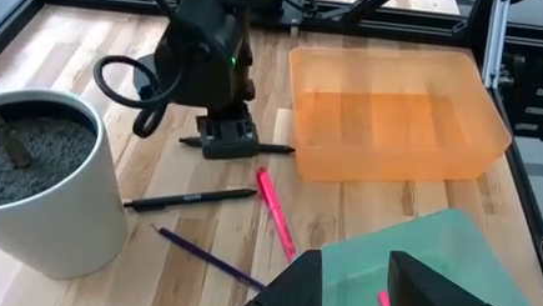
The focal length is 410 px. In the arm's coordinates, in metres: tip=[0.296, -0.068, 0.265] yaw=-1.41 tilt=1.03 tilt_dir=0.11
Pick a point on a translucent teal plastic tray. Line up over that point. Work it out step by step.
Translucent teal plastic tray: pixel (440, 236)
Where the gripper would land: below the image
Error right in the image ≈ 0.132 m
Error up in the image ≈ 0.184 m
Image right, in the arm's axes = (cos(yaw), sin(yaw)) = (cos(-1.41), sin(-1.41)) = (0.160, -0.987)
Image up, in the arm's axes = (-sin(yaw), cos(yaw)) = (0.987, 0.160)
Move = error right × image right + error up × image up = 0.132 × (0.160, -0.987) + 0.184 × (0.987, 0.160) = (0.203, -0.101) m
Target = tip + move = (0.296, -0.068) + (0.203, -0.101) = (0.499, -0.169) m
Length of the move = √(0.203² + (-0.101)²) = 0.227 m
Lined up before the move (within 0.02 m)? 0.227 ≥ 0.02, so no
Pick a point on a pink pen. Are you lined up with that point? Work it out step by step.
Pink pen: pixel (262, 176)
Where the gripper would land: below the image
Error right in the image ≈ -0.061 m
Error up in the image ≈ 0.271 m
Image right, in the arm's axes = (cos(yaw), sin(yaw)) = (cos(-1.41), sin(-1.41)) = (0.160, -0.987)
Image up, in the arm's axes = (-sin(yaw), cos(yaw)) = (0.987, 0.160)
Move = error right × image right + error up × image up = -0.061 × (0.160, -0.987) + 0.271 × (0.987, 0.160) = (0.258, 0.104) m
Target = tip + move = (0.296, -0.068) + (0.258, 0.104) = (0.554, 0.036) m
Length of the move = √(0.258² + 0.104²) = 0.278 m
Lined up (within 0.02 m)? 0.278 ≥ 0.02, so no
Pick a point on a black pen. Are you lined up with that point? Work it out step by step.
Black pen: pixel (149, 204)
Where the gripper would land: below the image
Error right in the image ≈ -0.181 m
Error up in the image ≈ 0.224 m
Image right, in the arm's axes = (cos(yaw), sin(yaw)) = (cos(-1.41), sin(-1.41)) = (0.160, -0.987)
Image up, in the arm's axes = (-sin(yaw), cos(yaw)) = (0.987, 0.160)
Move = error right × image right + error up × image up = -0.181 × (0.160, -0.987) + 0.224 × (0.987, 0.160) = (0.192, 0.214) m
Target = tip + move = (0.296, -0.068) + (0.192, 0.214) = (0.488, 0.146) m
Length of the move = √(0.192² + 0.214²) = 0.288 m
Lined up (within 0.02 m)? 0.288 ≥ 0.02, so no
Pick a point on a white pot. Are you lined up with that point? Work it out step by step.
White pot: pixel (60, 229)
Where the gripper would land: below the image
Error right in the image ≈ -0.205 m
Error up in the image ≈ 0.129 m
Image right, in the arm's axes = (cos(yaw), sin(yaw)) = (cos(-1.41), sin(-1.41)) = (0.160, -0.987)
Image up, in the arm's axes = (-sin(yaw), cos(yaw)) = (0.987, 0.160)
Move = error right × image right + error up × image up = -0.205 × (0.160, -0.987) + 0.129 × (0.987, 0.160) = (0.095, 0.223) m
Target = tip + move = (0.296, -0.068) + (0.095, 0.223) = (0.391, 0.155) m
Length of the move = √(0.095² + 0.223²) = 0.242 m
Lined up (within 0.02 m)? 0.242 ≥ 0.02, so no
